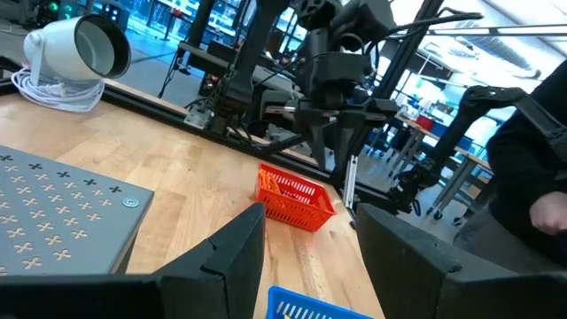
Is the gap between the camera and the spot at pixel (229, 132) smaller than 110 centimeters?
yes

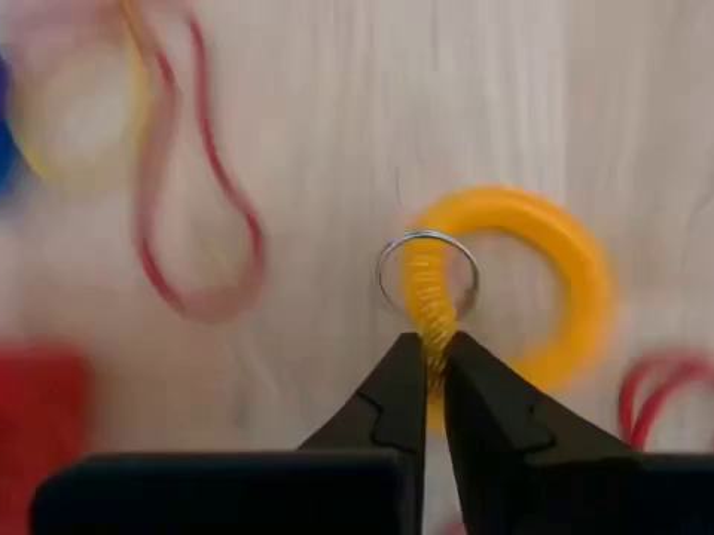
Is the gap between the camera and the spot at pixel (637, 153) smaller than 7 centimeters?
no

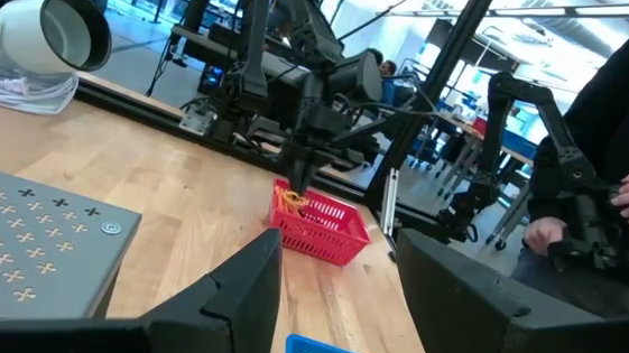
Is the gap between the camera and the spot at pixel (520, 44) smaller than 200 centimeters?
no

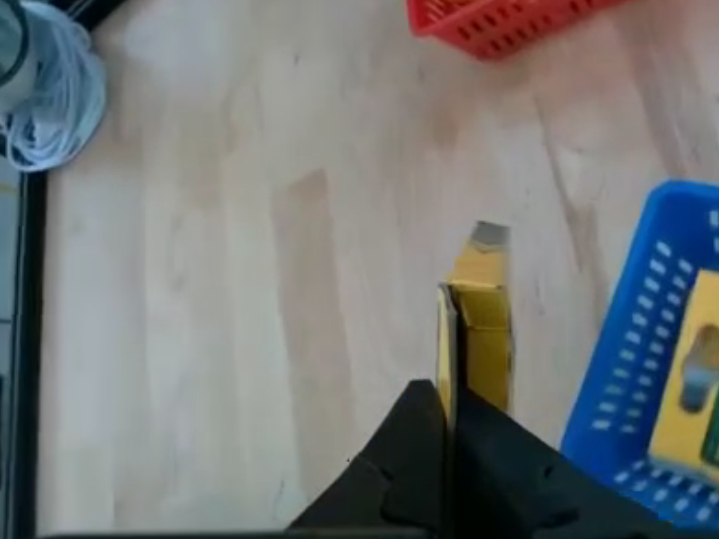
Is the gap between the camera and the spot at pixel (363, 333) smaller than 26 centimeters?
no

